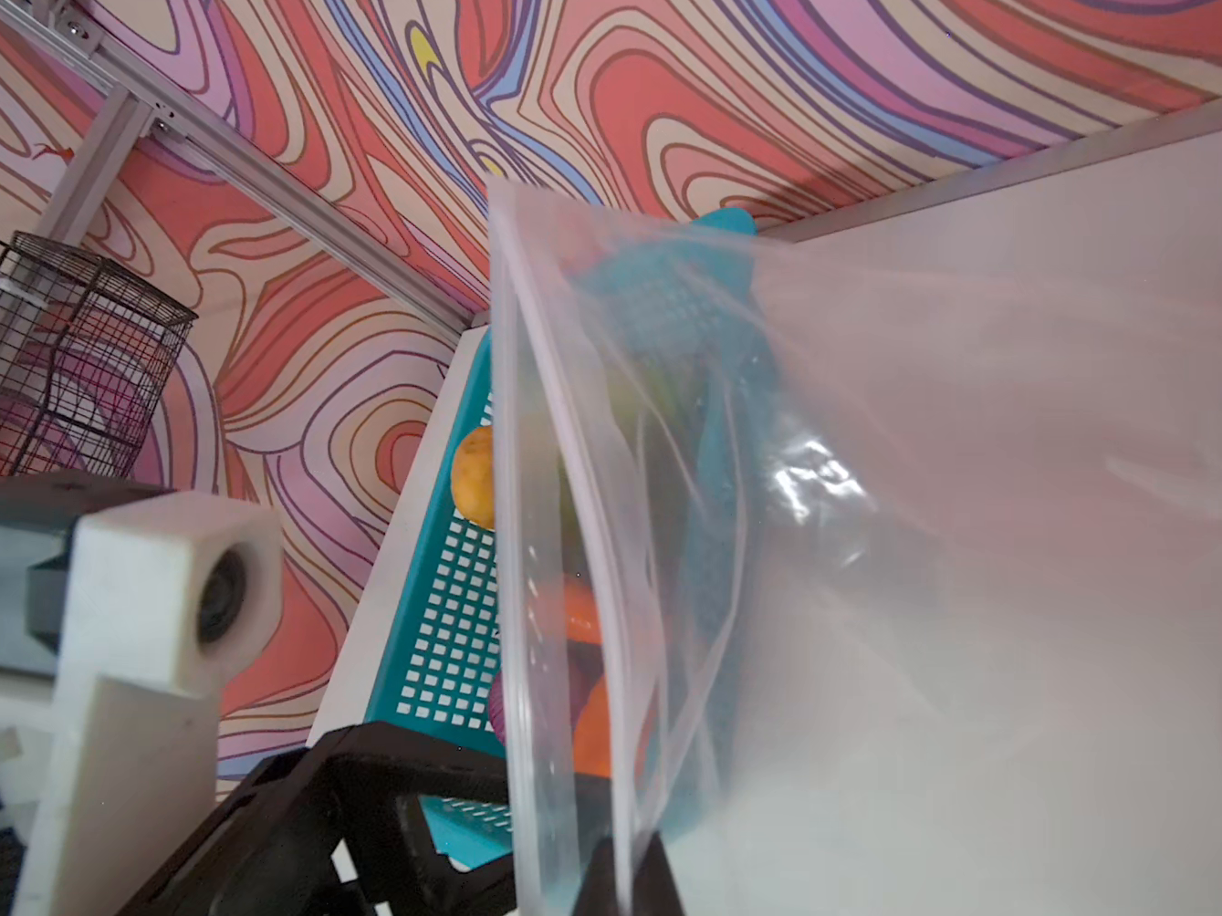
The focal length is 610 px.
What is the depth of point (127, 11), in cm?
54.4
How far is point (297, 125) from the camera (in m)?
0.61
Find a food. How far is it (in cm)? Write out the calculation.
Location: (472, 468)
Opposite edges: (472, 431), (472, 523)
Apparent size = 523 - 431 = 92 px
Physical size ~ 6.1 cm
Depth = focal length * physical size / apparent size = 610 * 6.1 / 92 = 40.4 cm
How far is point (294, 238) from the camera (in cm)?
71.8
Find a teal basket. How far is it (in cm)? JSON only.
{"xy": [441, 654], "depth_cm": 45.6}
